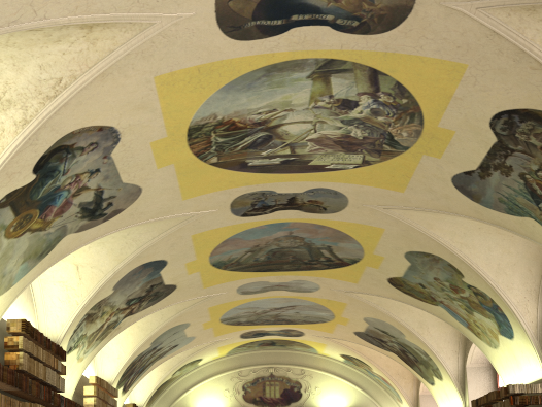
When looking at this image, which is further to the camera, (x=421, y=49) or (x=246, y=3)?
(x=421, y=49)

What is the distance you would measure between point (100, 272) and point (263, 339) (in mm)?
16455

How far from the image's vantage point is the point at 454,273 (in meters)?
21.0

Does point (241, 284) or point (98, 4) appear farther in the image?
point (241, 284)

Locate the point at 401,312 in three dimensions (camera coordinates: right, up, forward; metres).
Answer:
(3.83, -3.22, 26.99)

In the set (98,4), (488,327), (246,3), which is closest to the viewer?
(98,4)

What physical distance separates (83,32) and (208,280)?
13.9m

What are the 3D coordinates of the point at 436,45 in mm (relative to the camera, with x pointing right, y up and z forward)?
(2147, 2039, 12361)

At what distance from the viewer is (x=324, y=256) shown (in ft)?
75.5

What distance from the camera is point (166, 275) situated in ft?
72.8

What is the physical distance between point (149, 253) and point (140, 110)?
708 centimetres

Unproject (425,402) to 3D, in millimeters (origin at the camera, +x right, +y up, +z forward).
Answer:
(5932, -7658, 35061)

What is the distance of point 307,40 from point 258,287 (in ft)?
48.5

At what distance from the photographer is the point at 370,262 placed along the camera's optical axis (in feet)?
74.8

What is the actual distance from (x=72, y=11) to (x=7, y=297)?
690 centimetres

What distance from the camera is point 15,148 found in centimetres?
1226

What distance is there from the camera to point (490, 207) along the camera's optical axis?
16.8 meters

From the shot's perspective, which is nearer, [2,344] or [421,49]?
[421,49]

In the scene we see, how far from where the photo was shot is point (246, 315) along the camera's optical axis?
99.2 feet

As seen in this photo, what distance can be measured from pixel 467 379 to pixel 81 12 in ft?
66.7

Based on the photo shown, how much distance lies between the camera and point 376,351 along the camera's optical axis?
3438cm

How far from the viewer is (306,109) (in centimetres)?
1455

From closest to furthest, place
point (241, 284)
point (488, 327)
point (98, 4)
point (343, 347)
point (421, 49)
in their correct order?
point (98, 4) < point (421, 49) < point (488, 327) < point (241, 284) < point (343, 347)
